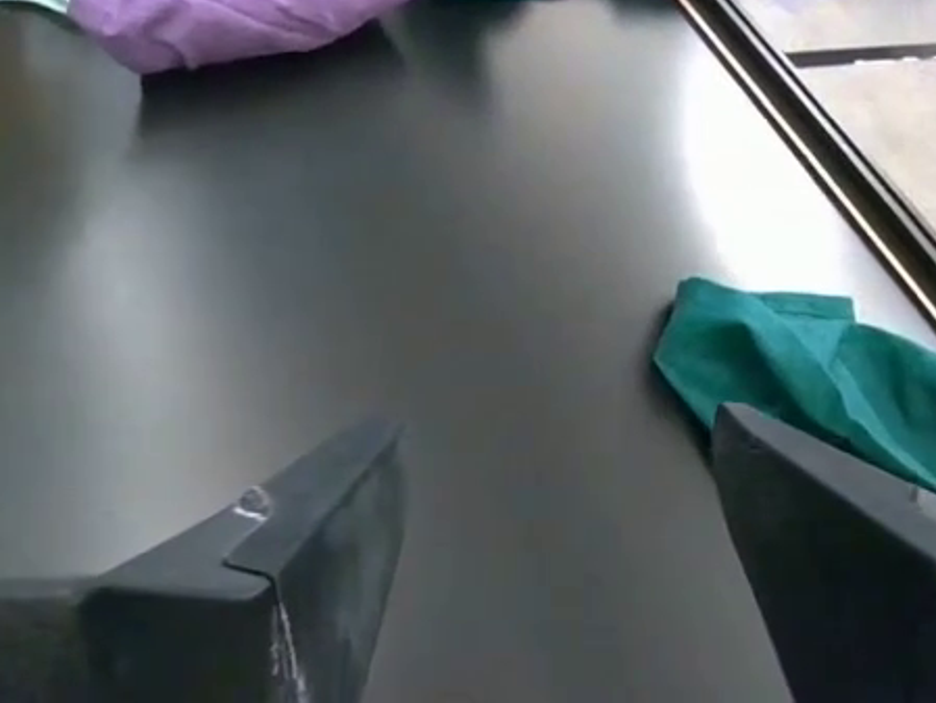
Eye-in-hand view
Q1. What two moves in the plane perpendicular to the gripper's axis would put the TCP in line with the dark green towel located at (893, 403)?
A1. right: 17.8 cm and down: 9.8 cm

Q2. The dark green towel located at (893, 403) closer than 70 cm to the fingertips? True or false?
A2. true

